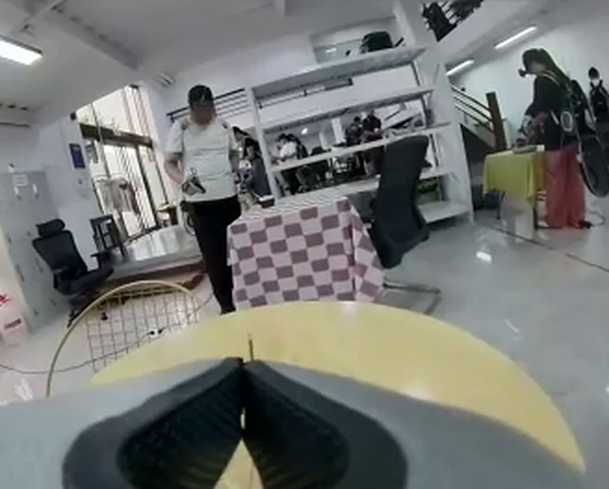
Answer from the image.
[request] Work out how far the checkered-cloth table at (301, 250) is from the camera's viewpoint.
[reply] 56.7in.
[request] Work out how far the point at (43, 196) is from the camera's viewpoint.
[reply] 106.8in.
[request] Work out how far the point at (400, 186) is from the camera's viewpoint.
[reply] 58.3in.
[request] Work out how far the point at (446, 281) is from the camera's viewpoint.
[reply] 80.6in.
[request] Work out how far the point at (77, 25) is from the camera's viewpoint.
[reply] 67.5in.
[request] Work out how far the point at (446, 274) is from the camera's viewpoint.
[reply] 85.0in.
